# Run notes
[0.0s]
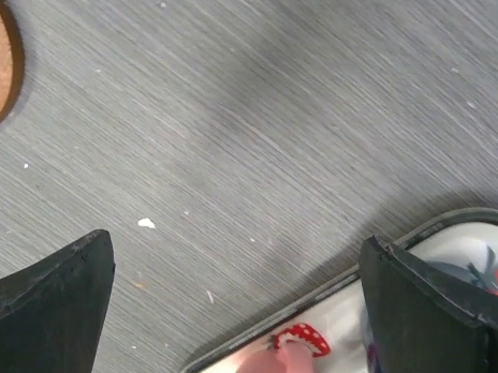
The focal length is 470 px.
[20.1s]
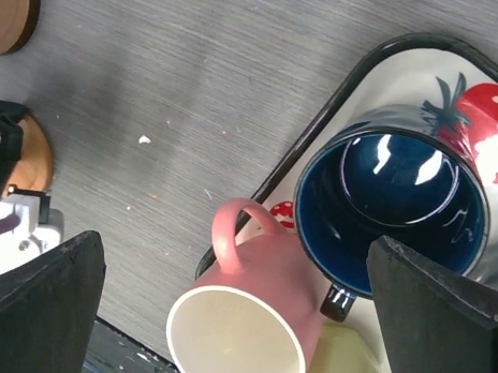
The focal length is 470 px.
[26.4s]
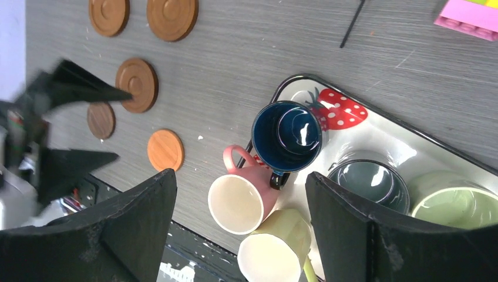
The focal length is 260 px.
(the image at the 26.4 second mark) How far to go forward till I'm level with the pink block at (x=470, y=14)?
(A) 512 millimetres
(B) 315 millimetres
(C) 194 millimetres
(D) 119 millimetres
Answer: (C)
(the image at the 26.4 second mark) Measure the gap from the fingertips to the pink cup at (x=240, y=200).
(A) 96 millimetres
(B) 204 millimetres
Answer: (B)
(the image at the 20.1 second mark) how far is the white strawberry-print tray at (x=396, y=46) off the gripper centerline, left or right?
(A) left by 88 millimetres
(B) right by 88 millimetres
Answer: (B)
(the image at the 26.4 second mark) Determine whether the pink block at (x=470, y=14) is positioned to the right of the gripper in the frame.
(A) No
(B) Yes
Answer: (B)
